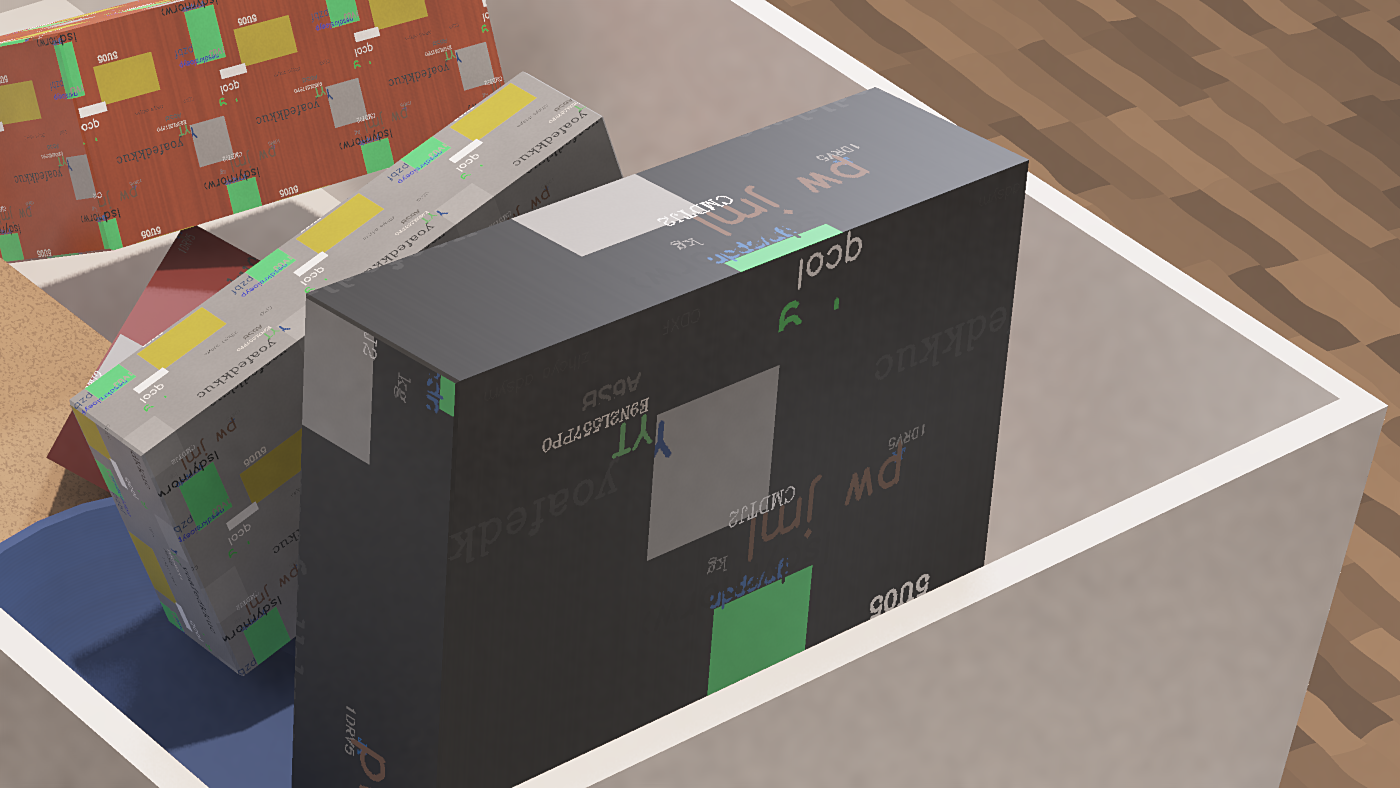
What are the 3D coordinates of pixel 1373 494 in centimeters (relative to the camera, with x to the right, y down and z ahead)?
(41.6, 6.2, 288.9)

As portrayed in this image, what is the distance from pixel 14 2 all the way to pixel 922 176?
559 mm

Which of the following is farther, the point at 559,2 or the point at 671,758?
the point at 559,2

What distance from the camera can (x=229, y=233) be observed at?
1.623 metres

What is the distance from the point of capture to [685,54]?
4.899ft

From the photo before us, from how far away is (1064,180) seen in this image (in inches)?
123.84

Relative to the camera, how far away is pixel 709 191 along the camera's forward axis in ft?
4.106

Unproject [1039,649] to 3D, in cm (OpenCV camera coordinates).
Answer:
(9.2, 6.9, 126.1)

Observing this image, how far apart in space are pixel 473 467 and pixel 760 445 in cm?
10.9

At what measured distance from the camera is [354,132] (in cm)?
146.8

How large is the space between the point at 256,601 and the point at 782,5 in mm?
2026

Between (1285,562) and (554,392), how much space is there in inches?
10.43

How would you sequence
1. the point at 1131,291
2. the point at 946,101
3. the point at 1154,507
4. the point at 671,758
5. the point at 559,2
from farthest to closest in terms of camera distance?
1. the point at 946,101
2. the point at 559,2
3. the point at 1131,291
4. the point at 1154,507
5. the point at 671,758

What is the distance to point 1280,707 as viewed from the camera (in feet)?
4.542

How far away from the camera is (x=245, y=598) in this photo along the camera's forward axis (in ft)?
4.236

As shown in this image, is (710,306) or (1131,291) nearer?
(710,306)

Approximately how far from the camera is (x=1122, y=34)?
332.6 cm
